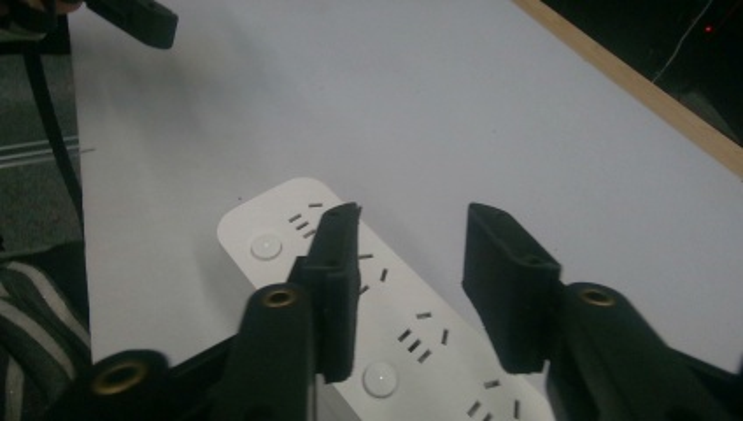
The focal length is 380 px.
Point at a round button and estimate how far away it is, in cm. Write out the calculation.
Location: (381, 374)
Opposite edges: (363, 379), (396, 379)
Size in the image = 396 - 363 = 33 px
Actual size ≈ 1.4 cm
Distance = focal length × actual size / size in the image = 380 × 1.4 / 33 = 16.1 cm
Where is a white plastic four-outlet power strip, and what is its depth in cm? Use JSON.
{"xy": [430, 376], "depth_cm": 16.9}
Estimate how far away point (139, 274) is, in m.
0.209
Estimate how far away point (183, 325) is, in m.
0.196
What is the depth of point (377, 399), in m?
0.159
